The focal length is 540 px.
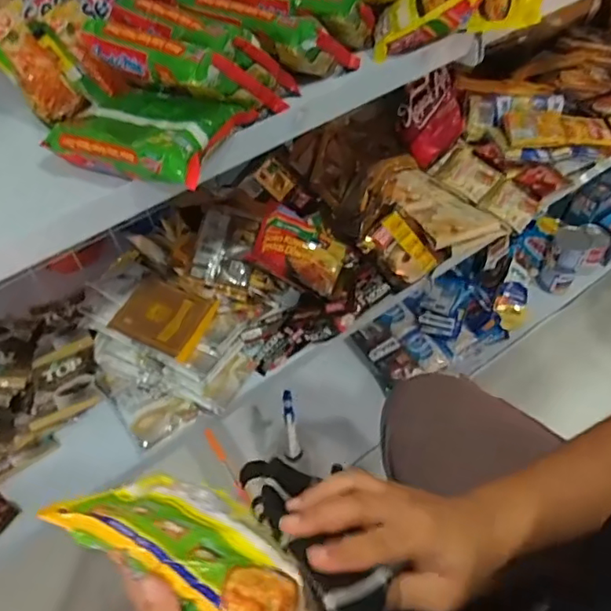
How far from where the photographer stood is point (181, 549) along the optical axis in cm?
30.3

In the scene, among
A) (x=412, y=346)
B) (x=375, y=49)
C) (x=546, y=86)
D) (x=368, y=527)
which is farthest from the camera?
(x=412, y=346)

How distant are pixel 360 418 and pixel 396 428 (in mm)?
430

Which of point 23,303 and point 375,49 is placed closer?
point 375,49

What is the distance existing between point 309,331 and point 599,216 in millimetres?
851

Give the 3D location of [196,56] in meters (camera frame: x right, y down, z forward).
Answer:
(-0.079, -0.180, 0.377)

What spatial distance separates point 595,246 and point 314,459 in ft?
2.563

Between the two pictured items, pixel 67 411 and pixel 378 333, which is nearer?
pixel 67 411

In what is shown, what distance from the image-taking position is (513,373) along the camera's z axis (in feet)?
4.173

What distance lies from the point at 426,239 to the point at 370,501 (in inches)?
20.13

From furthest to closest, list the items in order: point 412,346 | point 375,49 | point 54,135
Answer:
point 412,346
point 375,49
point 54,135

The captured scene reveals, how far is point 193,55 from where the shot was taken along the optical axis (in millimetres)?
379

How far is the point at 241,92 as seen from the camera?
16.11 inches

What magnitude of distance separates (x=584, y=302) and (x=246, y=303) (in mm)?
1012

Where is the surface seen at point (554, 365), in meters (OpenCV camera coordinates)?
(0.565, 0.132, 1.265)

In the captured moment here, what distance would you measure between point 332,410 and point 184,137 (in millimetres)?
820

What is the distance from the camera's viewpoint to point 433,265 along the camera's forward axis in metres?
0.818

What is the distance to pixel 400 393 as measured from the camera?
69.8cm

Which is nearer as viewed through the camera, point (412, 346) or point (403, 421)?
point (403, 421)

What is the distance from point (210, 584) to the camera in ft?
0.945

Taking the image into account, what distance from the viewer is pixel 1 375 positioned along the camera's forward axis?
73.2 cm

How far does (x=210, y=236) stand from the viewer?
733 millimetres

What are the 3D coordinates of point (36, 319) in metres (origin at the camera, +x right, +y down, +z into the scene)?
(-0.393, 0.018, 0.794)
